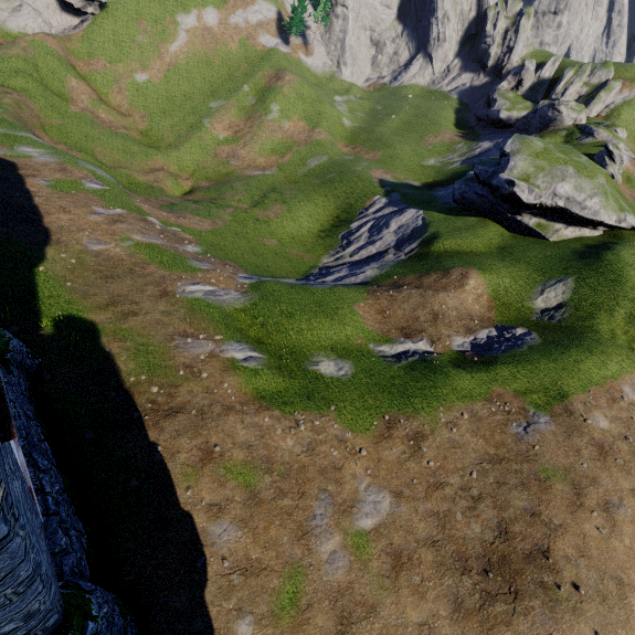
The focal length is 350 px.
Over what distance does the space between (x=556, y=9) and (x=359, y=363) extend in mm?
98255

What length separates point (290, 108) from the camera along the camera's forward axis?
57.4m

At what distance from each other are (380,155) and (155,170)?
33.1 metres

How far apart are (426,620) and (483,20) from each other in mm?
88271

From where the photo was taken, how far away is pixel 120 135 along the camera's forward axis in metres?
46.5

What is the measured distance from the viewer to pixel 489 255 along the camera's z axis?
31119mm

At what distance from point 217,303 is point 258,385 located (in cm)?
792

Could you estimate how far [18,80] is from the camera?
40410 millimetres

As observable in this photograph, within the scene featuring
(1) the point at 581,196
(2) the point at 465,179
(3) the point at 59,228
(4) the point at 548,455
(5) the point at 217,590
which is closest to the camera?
(5) the point at 217,590

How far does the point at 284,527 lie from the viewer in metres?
13.2

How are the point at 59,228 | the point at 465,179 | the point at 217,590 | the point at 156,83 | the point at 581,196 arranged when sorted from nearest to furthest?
1. the point at 217,590
2. the point at 59,228
3. the point at 581,196
4. the point at 465,179
5. the point at 156,83

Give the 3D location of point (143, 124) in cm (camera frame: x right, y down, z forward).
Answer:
(-2556, -2826, 5099)

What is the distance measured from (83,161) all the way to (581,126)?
5862 cm

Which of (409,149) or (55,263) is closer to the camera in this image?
(55,263)

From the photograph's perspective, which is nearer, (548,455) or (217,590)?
(217,590)

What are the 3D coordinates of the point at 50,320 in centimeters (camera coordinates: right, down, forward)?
(-1388, 17, 1799)

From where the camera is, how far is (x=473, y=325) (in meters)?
25.7

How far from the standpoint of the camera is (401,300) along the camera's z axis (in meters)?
27.2

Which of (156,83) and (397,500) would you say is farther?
(156,83)

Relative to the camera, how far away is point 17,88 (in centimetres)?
3974

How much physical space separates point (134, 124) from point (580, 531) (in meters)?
63.2

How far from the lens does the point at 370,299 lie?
89.9ft

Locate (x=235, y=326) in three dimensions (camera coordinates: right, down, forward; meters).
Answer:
(-5.17, 0.55, 22.13)
